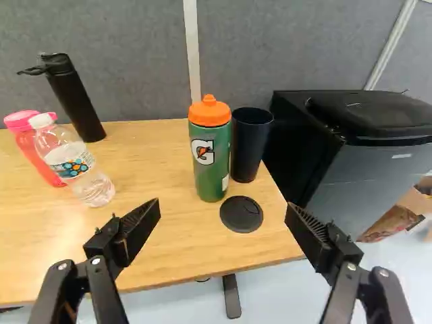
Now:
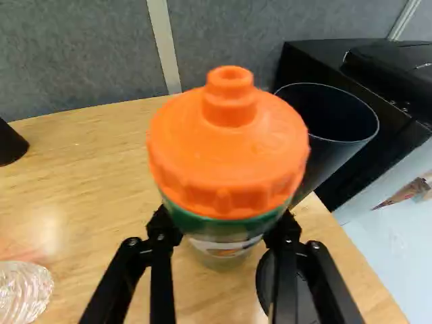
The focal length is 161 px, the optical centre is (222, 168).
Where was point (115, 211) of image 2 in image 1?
[151, 169]
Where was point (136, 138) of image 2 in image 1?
[168, 138]
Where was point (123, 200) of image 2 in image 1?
[156, 165]
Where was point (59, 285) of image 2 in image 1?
[117, 194]
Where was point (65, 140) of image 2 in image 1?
[127, 135]
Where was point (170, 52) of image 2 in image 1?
[197, 93]
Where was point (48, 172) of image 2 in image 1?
[116, 148]
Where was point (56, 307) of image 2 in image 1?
[114, 203]
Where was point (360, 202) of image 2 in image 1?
[330, 210]
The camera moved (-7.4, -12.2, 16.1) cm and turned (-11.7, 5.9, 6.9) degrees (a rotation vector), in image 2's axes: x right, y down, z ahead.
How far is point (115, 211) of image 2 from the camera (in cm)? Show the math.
Same point in image 1: (151, 169)
Lens distortion: small
Without the rotation = (151, 169) rotated by (11.7, -5.9, -6.9) degrees = (128, 145)
Shift in y = 145 − 211 = -66 px
Pixels from centre = 145 − 168 = -23 px
Depth = (focal length × move down − pixels from centre × move ahead) / shift = (161 × (-12.2) − (-23) × 16.1) / (-66) = (-1964.2 − (-370.3)) / (-66) = -1593.9 / (-66) = 24.2 cm
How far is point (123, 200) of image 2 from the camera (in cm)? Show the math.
Same point in image 1: (156, 165)
Lens distortion: small
Without the rotation = (156, 165) rotated by (11.7, -5.9, -6.9) degrees = (132, 140)
Shift in y = 140 − 200 = -60 px
Pixels from centre = 140 − 168 = -28 px
Depth = (focal length × move down − pixels from centre × move ahead) / shift = (161 × (-12.2) − (-28) × 16.1) / (-60) = (-1964.2 − (-450.8)) / (-60) = -1513.4 / (-60) = 25.2 cm
